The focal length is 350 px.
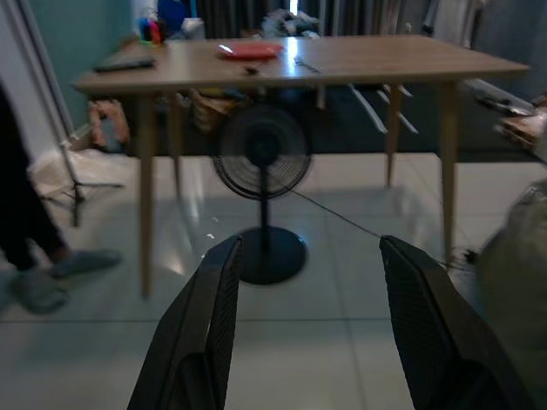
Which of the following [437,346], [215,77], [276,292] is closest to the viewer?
[437,346]

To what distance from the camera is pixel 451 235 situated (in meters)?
1.105

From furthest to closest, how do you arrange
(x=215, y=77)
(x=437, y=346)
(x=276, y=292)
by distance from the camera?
(x=276, y=292) > (x=215, y=77) > (x=437, y=346)

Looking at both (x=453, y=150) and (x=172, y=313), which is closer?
(x=172, y=313)

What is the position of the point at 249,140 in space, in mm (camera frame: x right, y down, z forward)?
(-69, -185, 1020)

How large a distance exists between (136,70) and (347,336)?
34.78 inches

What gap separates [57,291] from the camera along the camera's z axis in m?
1.091

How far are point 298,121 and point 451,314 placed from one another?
0.964 m

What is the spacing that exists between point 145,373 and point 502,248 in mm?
1069

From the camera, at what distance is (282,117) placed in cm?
99.5

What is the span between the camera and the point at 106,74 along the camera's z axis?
0.857 m

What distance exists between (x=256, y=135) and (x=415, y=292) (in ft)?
3.159

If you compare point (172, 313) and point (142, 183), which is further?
point (142, 183)

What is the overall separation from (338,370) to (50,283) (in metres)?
0.886

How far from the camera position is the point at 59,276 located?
115.8 centimetres

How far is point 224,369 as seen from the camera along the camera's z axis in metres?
0.084

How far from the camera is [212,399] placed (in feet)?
0.247

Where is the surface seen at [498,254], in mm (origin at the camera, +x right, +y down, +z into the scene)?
(591, 130, 941)

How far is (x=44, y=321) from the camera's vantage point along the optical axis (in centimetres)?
103.9

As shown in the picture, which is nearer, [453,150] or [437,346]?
[437,346]

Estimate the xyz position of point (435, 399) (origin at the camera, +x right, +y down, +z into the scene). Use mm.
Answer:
(35, 42, 78)

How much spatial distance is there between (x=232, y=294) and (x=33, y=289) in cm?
122.9

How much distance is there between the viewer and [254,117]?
100.0 cm
